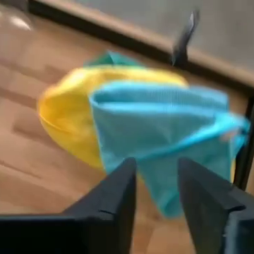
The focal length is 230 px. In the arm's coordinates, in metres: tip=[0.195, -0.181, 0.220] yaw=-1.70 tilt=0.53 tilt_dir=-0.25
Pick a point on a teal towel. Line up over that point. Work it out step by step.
Teal towel: pixel (155, 123)
Where the gripper would land: (134, 166)
Error right in the picture ≈ 0.022 m
Error up in the picture ≈ 0.052 m
Picture right, in the arm's axes = (cos(yaw), sin(yaw)) = (cos(-1.70), sin(-1.70)) = (-0.129, -0.992)
Picture up, in the arm's axes = (-sin(yaw), cos(yaw)) = (0.992, -0.129)
Move = error right × picture right + error up × picture up = 0.022 × (-0.129, -0.992) + 0.052 × (0.992, -0.129) = (0.049, -0.029) m
Goal = tip + move = (0.195, -0.181) + (0.049, -0.029) = (0.244, -0.210) m
Length of the move = √(0.049² + (-0.029)²) = 0.057 m
Lined up to begin with (within 0.02 m)? 0.057 ≥ 0.02, so no
